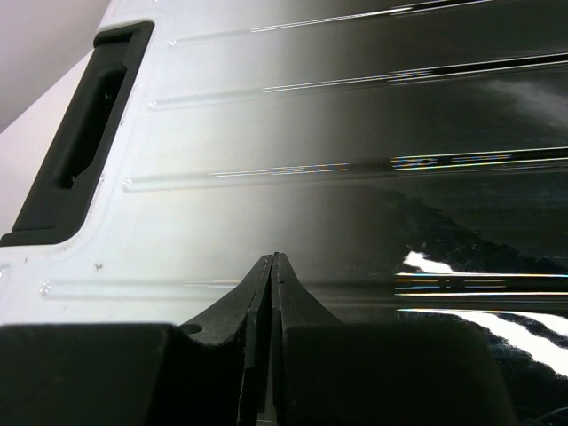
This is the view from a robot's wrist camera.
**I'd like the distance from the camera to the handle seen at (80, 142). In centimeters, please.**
26.8

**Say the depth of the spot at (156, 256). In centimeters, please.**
21.1

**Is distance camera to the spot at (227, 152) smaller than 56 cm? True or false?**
true

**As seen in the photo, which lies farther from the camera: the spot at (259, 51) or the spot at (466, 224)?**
spot at (259, 51)

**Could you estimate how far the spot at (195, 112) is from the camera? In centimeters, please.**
26.1

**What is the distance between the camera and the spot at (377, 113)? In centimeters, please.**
23.0

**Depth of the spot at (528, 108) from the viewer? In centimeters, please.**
20.5

